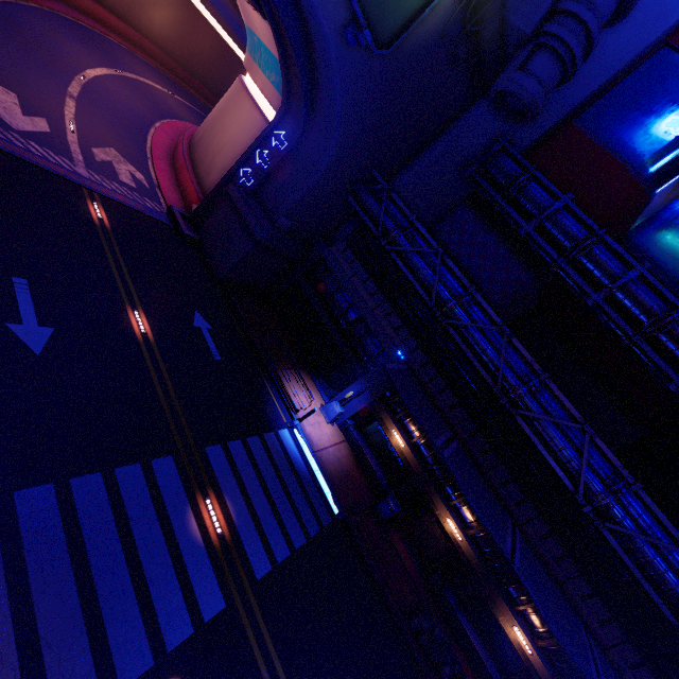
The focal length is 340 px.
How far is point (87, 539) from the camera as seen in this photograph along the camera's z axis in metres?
7.93

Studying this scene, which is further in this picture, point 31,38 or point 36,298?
point 31,38

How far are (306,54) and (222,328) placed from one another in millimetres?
13212

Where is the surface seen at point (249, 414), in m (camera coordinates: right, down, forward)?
(-3.98, 3.32, 15.08)

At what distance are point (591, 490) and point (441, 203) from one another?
17.1 m

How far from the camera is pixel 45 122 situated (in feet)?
54.5

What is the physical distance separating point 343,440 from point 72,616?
1394cm

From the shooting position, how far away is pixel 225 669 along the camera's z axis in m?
8.45

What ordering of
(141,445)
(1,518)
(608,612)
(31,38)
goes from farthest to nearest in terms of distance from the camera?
(31,38) > (608,612) > (141,445) > (1,518)

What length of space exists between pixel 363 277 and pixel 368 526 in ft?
44.1

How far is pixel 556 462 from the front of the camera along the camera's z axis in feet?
49.1

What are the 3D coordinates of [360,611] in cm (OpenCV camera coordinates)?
(79, 1043, 1301)

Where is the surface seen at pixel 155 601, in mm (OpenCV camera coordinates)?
(-4452, 6325, 8211)

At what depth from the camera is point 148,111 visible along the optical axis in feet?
94.4

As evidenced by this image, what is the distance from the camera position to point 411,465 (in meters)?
18.0

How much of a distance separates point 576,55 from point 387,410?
60.5 feet

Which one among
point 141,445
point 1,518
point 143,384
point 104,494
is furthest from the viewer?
point 143,384

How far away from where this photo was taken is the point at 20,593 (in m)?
6.61

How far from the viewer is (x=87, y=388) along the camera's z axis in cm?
1012

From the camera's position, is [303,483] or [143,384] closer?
[143,384]

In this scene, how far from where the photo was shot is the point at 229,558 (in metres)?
10.3

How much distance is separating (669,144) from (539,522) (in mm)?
20613

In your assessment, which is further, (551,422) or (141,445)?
(551,422)
